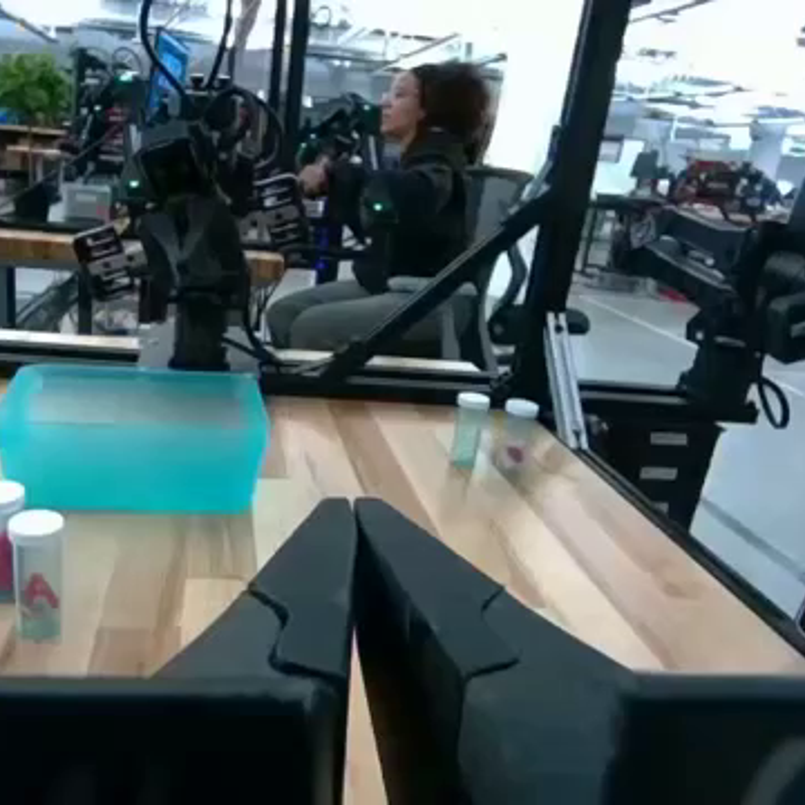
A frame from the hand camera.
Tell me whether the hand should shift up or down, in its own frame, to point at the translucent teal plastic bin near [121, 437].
Move the gripper down.
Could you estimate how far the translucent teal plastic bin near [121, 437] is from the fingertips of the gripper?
My estimate: 39.6 centimetres.
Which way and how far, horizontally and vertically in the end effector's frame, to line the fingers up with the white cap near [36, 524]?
Shift 14.1 centimetres left and 12.2 centimetres down.
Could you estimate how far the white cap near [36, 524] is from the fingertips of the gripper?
My estimate: 28.9 centimetres.
